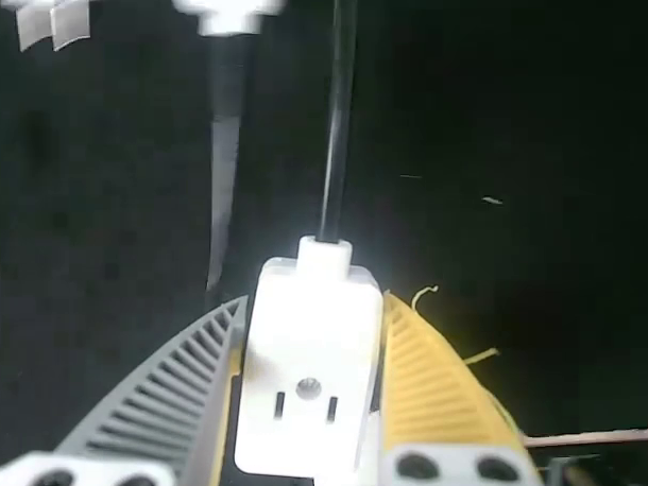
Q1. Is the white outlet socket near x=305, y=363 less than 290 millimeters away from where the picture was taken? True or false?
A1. true

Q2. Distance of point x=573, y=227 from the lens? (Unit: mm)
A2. 224 millimeters

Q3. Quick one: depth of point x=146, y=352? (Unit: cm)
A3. 24.5 centimeters

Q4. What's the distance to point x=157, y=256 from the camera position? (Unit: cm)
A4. 22.5 centimeters

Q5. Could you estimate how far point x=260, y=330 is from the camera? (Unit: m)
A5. 0.121 meters

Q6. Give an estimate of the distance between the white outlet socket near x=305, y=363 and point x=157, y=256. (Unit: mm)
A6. 128 millimeters

